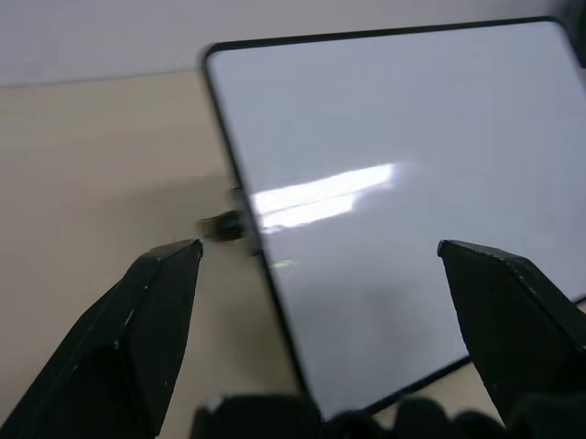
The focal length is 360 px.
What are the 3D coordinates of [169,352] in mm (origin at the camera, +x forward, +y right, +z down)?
(77, -26, 28)

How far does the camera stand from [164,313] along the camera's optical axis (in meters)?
0.074

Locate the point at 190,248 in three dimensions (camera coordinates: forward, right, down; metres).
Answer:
(0.100, -0.028, 0.007)

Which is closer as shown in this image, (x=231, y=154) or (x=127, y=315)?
(x=127, y=315)

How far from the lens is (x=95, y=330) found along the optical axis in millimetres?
61

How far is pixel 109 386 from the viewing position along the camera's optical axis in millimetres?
61

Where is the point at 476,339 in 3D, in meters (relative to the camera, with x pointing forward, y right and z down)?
(0.083, 0.043, 0.028)

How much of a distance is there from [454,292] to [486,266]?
0.053 ft

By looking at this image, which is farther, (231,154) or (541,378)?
(231,154)

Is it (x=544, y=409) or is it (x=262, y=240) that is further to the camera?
(x=262, y=240)

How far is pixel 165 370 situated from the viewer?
7.5cm

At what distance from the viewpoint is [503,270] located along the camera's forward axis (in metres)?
0.076

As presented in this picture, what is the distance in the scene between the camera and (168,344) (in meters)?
0.076

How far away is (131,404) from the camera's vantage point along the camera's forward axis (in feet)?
0.209

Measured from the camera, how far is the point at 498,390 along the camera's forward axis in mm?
74

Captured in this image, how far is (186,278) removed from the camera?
9.1cm

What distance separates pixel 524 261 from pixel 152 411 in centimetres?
8.1

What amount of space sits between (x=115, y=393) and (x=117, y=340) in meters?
0.011

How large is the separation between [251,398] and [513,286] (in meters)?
0.055

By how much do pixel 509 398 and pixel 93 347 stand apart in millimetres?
78
